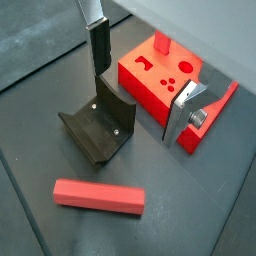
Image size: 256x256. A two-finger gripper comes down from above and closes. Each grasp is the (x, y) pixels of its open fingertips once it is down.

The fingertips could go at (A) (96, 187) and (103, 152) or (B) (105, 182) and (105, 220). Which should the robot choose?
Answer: B

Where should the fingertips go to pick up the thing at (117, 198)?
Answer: [[97, 219], [102, 181]]

